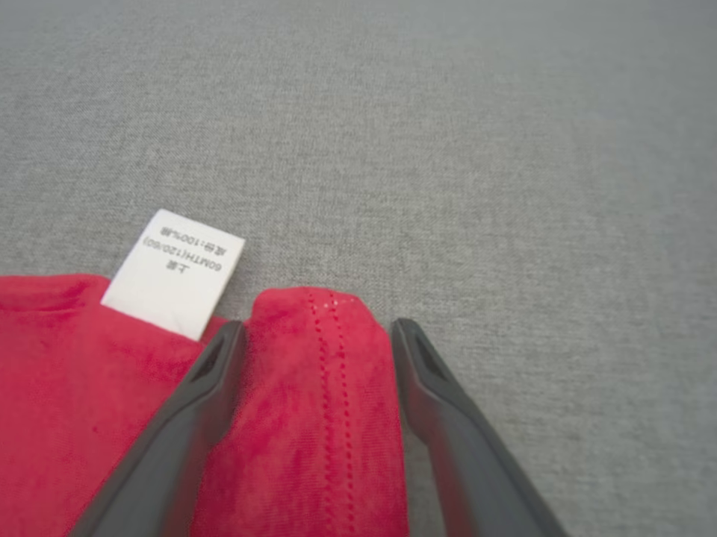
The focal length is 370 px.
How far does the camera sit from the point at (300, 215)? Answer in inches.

Approximately 4.6 in.

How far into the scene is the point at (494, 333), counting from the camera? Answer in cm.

The camera is 10.0 cm from the point at (494, 333).

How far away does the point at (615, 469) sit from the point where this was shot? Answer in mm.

Roughly 85 mm from the viewpoint.

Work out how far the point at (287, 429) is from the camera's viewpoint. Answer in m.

Approximately 0.082 m.

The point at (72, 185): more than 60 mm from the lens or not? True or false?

True

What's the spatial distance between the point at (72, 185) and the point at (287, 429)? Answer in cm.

Roughly 11.8 cm in a straight line.

